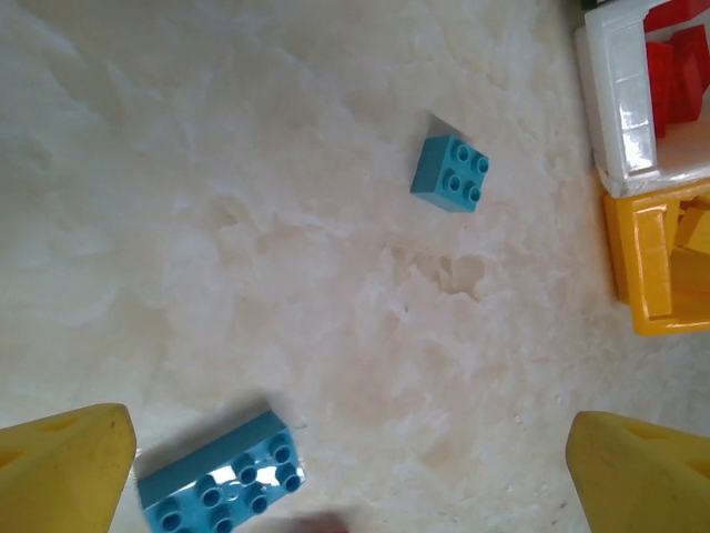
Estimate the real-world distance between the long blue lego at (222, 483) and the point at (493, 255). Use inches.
7.9 inches.
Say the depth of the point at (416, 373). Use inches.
10.1 inches.
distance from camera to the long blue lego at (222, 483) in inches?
7.0 inches.
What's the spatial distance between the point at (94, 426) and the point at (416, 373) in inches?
7.8 inches.
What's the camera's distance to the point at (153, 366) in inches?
7.0 inches.
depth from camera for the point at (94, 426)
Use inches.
3.2 inches.
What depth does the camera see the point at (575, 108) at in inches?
12.0 inches.
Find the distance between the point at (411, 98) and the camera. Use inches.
9.0 inches.
